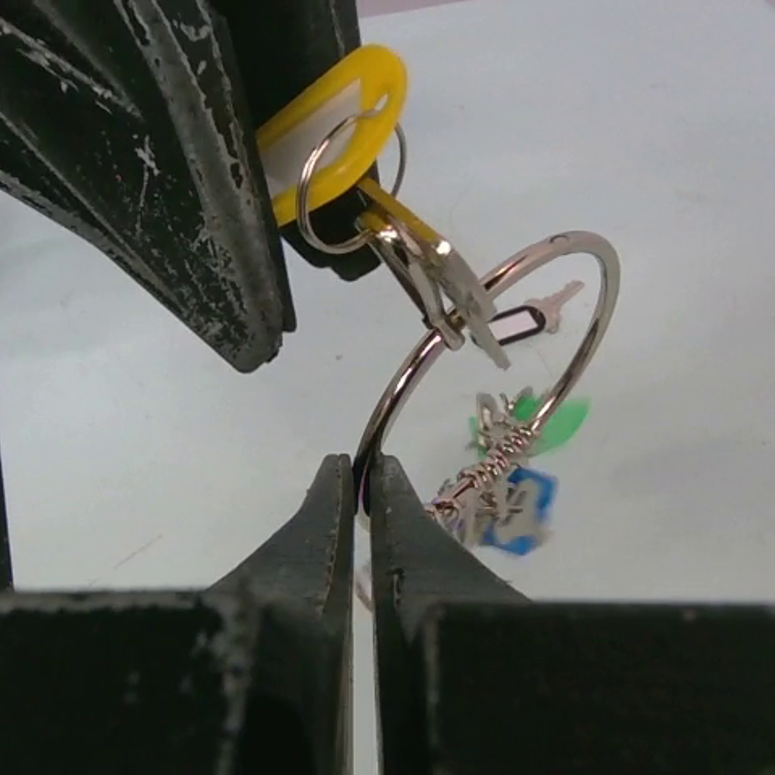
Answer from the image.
From the camera's view, to reach the yellow tag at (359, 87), which way must the key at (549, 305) travel horizontally?
Answer: left
To reach the key, which is stationary, would the yellow tag move closer to the camera or farther from the camera?
Answer: farther
